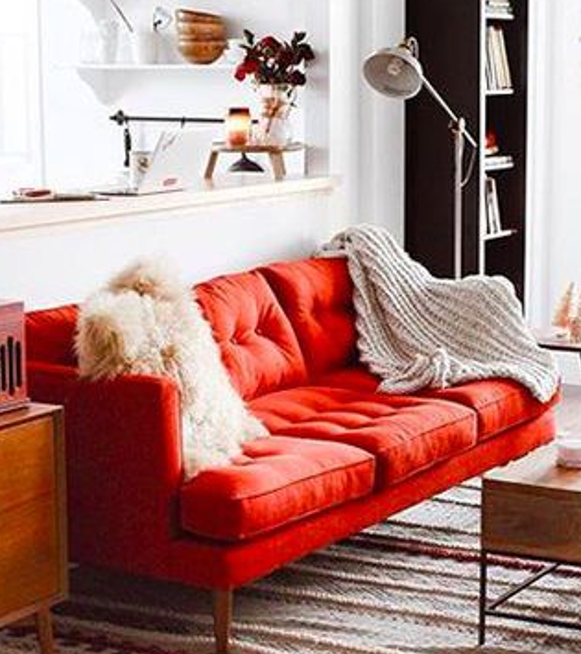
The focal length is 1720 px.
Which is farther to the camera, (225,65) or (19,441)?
(225,65)

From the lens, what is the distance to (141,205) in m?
5.32

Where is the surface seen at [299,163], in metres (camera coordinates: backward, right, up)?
(-6.40, 0.03, 0.61)

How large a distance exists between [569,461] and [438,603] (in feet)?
1.88

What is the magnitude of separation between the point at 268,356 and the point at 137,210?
24.1 inches

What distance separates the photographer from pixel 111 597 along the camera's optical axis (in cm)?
473

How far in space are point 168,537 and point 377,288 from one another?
1829 mm

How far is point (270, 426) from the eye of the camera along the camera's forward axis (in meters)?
4.93

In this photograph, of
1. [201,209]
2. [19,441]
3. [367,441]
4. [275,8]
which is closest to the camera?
[19,441]

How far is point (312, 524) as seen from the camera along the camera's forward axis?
4.50 metres

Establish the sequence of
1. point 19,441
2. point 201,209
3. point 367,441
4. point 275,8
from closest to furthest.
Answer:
point 19,441 → point 367,441 → point 201,209 → point 275,8

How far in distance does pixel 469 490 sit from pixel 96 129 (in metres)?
2.58

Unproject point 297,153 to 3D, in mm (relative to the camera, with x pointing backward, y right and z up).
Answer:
(-6399, 27, 648)

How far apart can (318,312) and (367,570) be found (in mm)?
1105

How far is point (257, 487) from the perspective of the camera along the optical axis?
13.9ft

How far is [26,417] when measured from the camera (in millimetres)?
3998

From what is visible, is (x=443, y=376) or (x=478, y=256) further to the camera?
(x=478, y=256)

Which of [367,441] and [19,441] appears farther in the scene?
[367,441]

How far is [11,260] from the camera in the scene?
4.86 m

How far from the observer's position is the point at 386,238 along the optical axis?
6043 millimetres

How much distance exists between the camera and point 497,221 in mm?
7065

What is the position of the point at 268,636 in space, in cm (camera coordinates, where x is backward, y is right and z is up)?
(-441, -6, -79)

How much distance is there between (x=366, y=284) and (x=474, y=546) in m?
1.13
